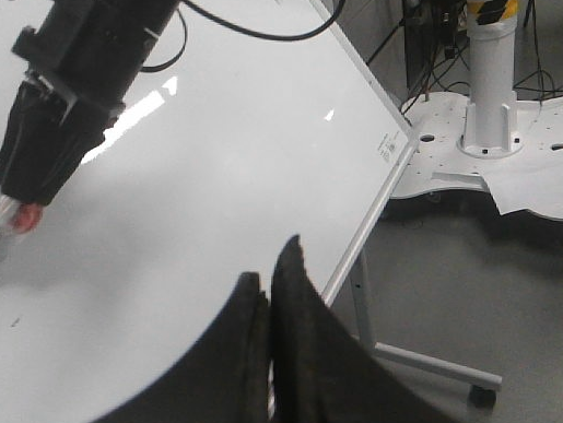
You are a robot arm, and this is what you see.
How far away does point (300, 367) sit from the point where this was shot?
Seen from the camera, point (300, 367) lies at a depth of 84 mm.

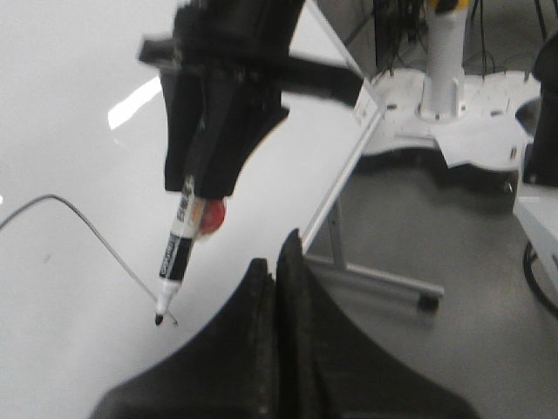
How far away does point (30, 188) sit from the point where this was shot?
Seen from the camera, point (30, 188) lies at a depth of 376 mm.

